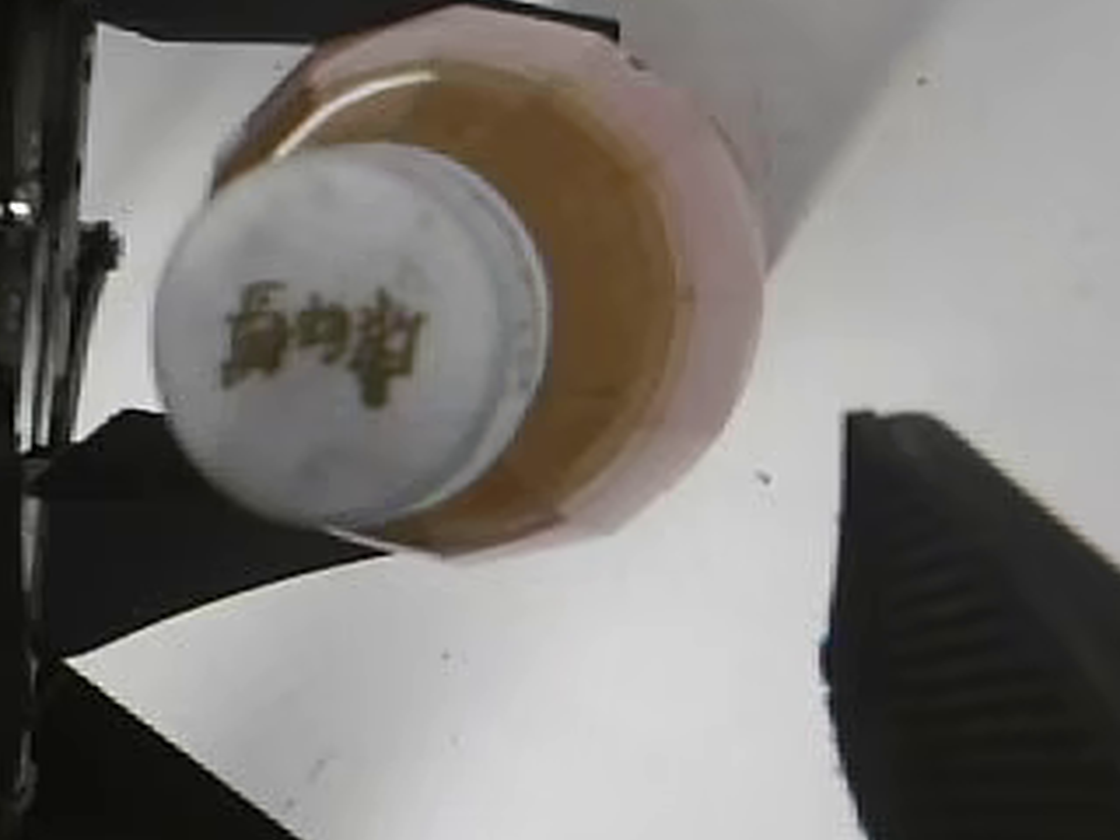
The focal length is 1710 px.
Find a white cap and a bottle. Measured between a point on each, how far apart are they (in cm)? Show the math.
White cap: pixel (351, 309), depth ≈ 13.3 cm
Bottle: pixel (460, 299), depth ≈ 13.4 cm
Offset across the image ≈ 0.8 cm
Depth offset = 13.4 - 13.3 = 0.1 cm
Straight-line distance = sqrt(offset across the image^2 + depth offset^2) = sqrt(0.8^2 + 0.1^2) = 0.8 cm
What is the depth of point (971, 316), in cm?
34.1
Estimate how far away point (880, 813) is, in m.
0.11
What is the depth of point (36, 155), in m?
0.23
